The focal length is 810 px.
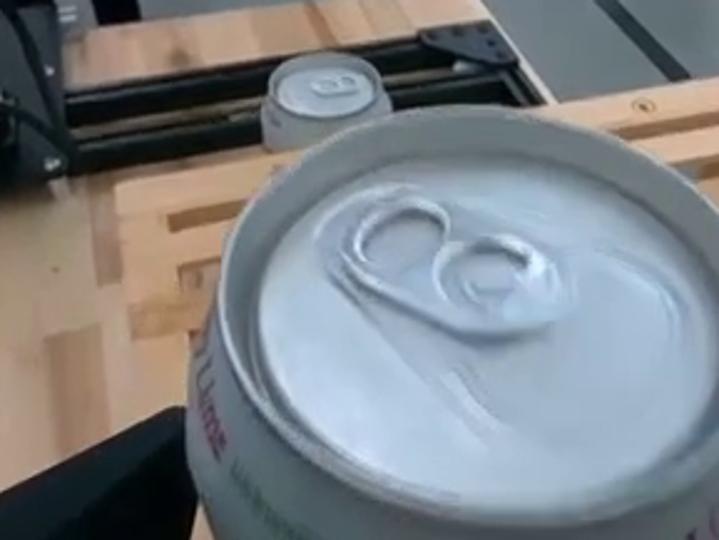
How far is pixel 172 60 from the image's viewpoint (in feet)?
2.10

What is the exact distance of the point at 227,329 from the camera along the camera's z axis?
3.27 inches

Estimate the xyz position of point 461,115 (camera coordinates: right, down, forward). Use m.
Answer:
(0.013, -0.019, 0.101)

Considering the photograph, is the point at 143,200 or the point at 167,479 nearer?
the point at 167,479

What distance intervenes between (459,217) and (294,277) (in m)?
0.02

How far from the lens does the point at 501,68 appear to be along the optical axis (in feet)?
1.93

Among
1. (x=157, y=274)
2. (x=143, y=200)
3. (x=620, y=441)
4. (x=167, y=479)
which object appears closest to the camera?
(x=620, y=441)

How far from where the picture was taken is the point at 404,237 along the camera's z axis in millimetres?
91

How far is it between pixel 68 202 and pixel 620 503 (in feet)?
1.67

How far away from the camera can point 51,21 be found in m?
0.64

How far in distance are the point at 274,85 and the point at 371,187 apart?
0.32 metres

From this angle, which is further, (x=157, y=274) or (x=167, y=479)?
(x=157, y=274)

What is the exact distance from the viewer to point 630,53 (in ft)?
7.35

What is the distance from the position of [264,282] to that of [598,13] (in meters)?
2.54

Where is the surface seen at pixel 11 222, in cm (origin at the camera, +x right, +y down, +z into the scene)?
(-21.7, -2.9, 51.8)

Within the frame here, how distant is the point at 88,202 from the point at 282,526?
0.48 m

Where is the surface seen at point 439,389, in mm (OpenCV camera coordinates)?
(8, 12, 78)

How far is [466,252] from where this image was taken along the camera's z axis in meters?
0.09

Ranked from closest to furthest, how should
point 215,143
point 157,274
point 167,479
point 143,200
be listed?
1. point 167,479
2. point 157,274
3. point 143,200
4. point 215,143

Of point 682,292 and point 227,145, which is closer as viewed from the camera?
point 682,292

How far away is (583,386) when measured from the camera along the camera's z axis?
0.08 meters

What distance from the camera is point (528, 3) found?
7.973 feet

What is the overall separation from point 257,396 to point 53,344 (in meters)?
0.41
